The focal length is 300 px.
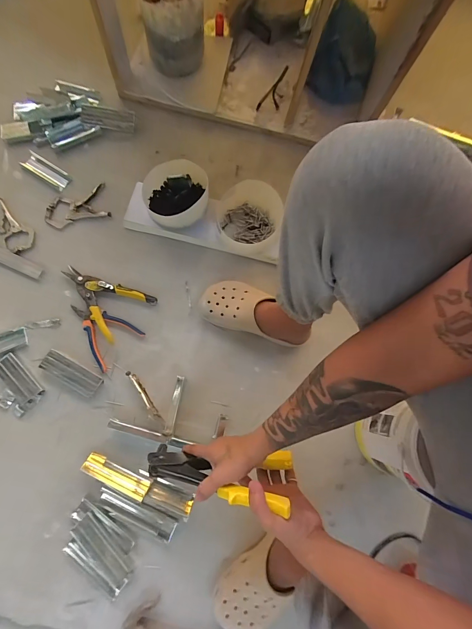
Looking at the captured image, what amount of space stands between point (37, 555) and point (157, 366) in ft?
1.464

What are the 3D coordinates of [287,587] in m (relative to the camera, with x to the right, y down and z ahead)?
(0.088, 0.482, 0.535)

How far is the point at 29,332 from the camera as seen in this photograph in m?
0.673

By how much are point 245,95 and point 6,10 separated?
854 mm

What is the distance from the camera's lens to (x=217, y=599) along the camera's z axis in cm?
55.6

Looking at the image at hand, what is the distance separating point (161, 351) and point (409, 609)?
55.1 centimetres

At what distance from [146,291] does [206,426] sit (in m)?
0.341

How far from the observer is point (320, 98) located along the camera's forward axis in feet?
3.000

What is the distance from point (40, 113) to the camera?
78.1cm

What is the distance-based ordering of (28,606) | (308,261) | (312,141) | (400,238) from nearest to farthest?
(400,238)
(308,261)
(28,606)
(312,141)

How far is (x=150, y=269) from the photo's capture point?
0.723 metres

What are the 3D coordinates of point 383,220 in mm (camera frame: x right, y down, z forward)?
(122, -79, 269)

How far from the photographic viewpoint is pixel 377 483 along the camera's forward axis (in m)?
0.672

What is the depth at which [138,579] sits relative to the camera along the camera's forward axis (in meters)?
0.573

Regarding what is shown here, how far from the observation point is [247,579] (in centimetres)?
55.6

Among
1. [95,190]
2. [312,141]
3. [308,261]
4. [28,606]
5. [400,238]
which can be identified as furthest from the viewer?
[312,141]

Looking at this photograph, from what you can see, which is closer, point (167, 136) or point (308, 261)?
point (308, 261)

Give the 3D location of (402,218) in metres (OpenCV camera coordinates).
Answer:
(0.135, -0.079, 0.267)

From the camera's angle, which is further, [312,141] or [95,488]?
[312,141]

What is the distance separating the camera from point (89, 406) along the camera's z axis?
2.122 ft

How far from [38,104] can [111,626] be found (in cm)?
121.1

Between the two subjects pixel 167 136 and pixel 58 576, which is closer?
pixel 58 576

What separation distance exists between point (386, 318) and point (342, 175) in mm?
144
